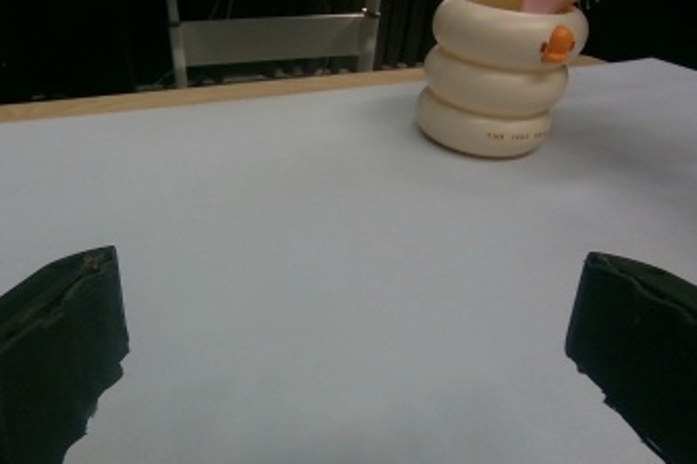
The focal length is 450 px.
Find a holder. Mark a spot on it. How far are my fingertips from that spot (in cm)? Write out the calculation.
Where the fingertips would meet: pixel (342, 279), depth: about 11.4 cm
Holder: pixel (500, 84), depth: about 30.1 cm
Ahead = object depth - fingertip depth = 30.1 - 11.4 = 18.7 cm
Right of the fingertips: about 12.2 cm
Down from the fingertips: about -11.9 cm
Total distance = sqrt(ahead^2 + right^2 + down^2) = sqrt(18.7^2 + 12.2^2 + (-11.9)^2) = 25.3 cm
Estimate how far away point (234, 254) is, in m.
0.239
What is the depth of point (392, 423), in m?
0.168
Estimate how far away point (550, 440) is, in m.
0.166
